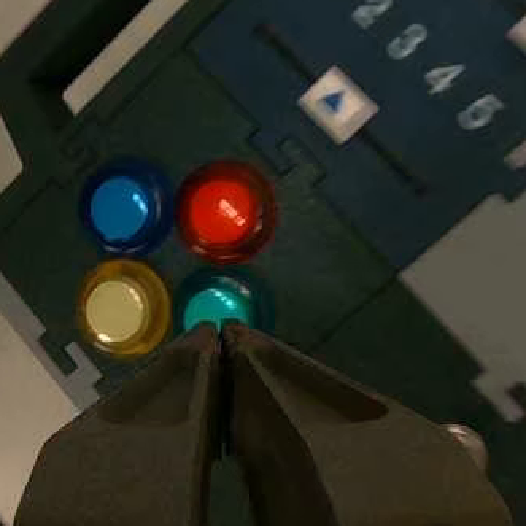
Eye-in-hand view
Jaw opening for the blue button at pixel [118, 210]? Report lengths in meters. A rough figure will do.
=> Best guess: 0.02 meters.
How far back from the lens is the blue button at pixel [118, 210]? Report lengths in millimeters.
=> I'd estimate 226 millimeters.
